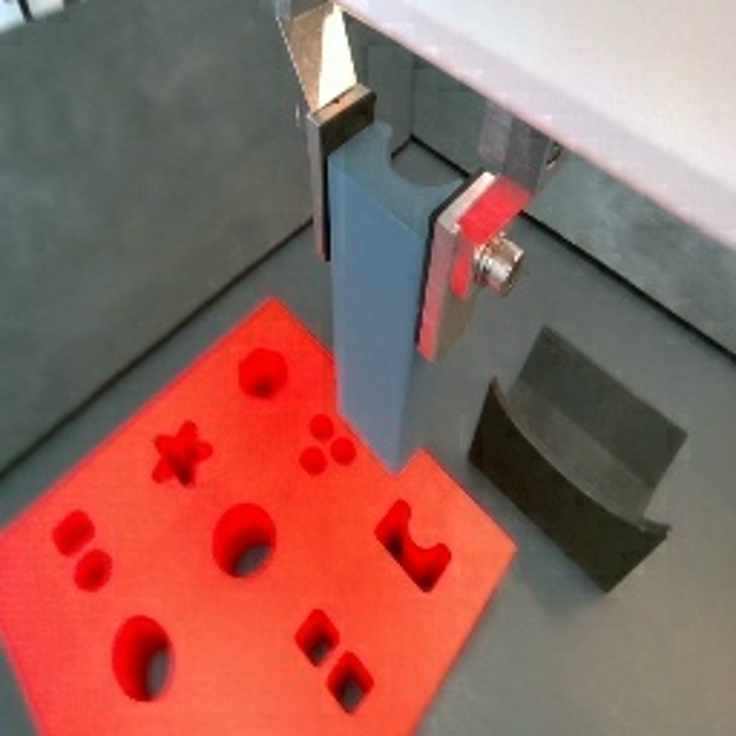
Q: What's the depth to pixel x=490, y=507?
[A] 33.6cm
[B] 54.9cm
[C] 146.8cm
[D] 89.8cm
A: A
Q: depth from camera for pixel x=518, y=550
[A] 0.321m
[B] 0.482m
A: A
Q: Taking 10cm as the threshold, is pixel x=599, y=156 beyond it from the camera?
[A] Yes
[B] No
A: B
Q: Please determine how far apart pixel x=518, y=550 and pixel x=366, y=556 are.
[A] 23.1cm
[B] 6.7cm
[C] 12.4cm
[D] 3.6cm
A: C
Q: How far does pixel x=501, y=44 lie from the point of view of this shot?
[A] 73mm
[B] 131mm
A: A
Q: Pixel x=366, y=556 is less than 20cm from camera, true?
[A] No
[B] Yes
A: A
